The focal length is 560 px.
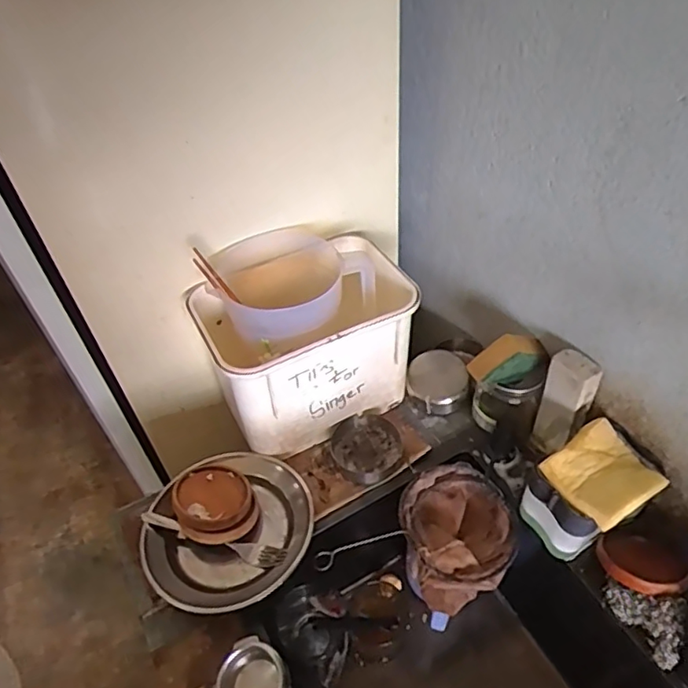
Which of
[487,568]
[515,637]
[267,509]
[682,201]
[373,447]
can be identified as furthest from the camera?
[515,637]

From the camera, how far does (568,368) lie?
685 mm

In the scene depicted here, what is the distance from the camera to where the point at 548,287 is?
730mm

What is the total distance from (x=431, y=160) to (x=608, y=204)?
0.311 metres

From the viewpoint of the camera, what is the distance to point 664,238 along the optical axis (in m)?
0.542

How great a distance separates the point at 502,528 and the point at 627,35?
0.550 m

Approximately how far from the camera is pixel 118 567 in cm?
170.8

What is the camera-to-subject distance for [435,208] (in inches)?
34.64

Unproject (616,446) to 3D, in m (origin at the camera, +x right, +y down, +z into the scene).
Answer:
(0.320, 0.120, 0.657)

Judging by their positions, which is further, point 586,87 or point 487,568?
point 487,568

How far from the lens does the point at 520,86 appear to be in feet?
2.098

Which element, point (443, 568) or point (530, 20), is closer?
point (530, 20)

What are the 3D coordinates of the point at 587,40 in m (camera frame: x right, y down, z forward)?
(0.232, -0.289, 0.535)

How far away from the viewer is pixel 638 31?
486 mm

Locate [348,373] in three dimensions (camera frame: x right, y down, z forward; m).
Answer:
(0.006, 0.039, 0.744)

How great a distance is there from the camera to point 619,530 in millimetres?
712

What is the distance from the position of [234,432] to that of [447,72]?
2.982ft

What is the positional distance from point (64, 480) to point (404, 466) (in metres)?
1.618

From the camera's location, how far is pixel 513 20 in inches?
24.20

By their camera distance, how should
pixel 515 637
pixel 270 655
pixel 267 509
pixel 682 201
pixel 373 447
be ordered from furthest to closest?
pixel 515 637, pixel 373 447, pixel 267 509, pixel 270 655, pixel 682 201

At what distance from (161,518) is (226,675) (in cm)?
23.4

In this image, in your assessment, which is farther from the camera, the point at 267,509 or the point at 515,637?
the point at 515,637

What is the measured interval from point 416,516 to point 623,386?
30.3 cm
